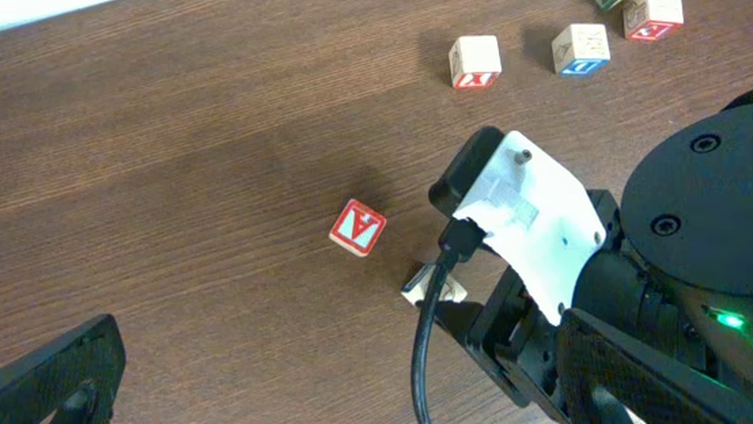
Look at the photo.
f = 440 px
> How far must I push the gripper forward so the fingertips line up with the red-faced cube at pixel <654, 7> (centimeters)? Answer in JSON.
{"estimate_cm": 31.9}
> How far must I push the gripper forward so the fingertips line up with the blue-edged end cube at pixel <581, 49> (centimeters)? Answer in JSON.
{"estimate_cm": 29.2}
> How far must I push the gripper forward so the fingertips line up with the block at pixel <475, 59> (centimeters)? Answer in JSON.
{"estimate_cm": 28.0}
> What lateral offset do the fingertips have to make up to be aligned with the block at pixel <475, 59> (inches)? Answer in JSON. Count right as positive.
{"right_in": 4.1}
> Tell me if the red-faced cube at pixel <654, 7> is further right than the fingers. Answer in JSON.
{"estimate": true}
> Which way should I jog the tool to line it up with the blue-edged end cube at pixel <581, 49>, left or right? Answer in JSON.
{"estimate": "right"}
